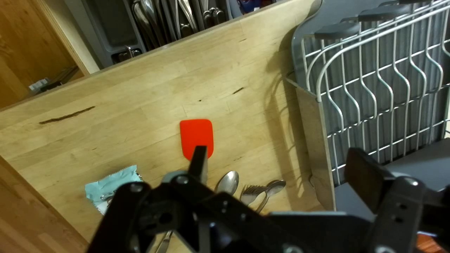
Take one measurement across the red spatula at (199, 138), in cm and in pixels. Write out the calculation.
Physical size: about 5.6 cm
Edges: (181, 140), (213, 138)
Apparent size = sqrt((213 - 181)^2 + (140 - 138)^2) = 32 px
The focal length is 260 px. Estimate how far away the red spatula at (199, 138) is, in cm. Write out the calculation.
Distance = focal length * physical size / apparent size = 260 * 5.6 / 32 = 45.5 cm
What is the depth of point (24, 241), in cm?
155.5
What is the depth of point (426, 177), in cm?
50.5
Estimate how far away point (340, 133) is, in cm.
46.6
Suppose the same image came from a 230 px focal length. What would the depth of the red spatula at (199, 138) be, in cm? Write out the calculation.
Distance = focal length * physical size / apparent size = 230 * 5.6 / 32 = 40.2 cm
